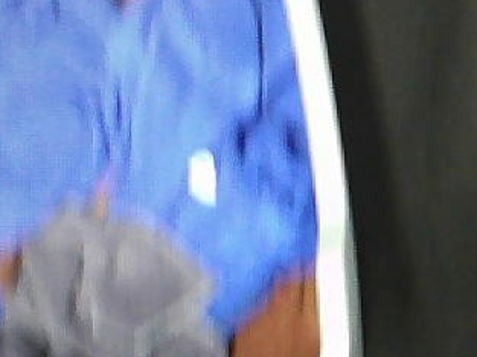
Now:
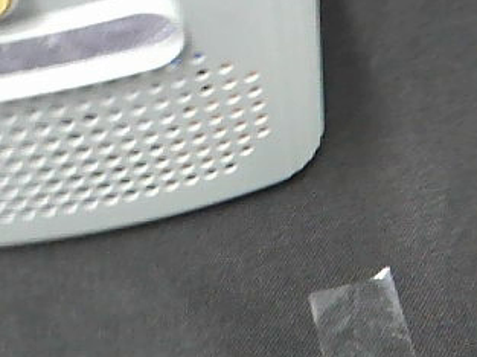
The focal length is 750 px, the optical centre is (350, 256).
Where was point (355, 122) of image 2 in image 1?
[397, 349]
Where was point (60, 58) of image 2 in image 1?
out of view
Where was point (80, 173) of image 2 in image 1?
out of view
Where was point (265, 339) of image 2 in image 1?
out of view
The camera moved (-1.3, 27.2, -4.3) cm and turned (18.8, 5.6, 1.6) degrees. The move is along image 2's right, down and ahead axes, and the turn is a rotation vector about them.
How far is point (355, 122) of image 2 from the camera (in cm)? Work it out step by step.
Match in image 1: (397, 349)
Lens distortion: small
Without the rotation = (397, 349) rotated by (-18.8, -5.6, -1.6) degrees = (331, 619)
Shift in y = 619 - 122 = 497 px
Pixels from centre = 619 - 256 = 363 px
Depth = (focal length * move down - pixels from centre * move ahead) / shift = (750 * 27.2 - 363 * (-4.3)) / 497 = (20400 - (-1560.9)) / 497 = 21960.9 / 497 = 44.2 cm
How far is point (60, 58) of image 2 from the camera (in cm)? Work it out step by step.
Match in image 1: out of view, so can't triangulate
Estimated depth ≈ 29.8 cm
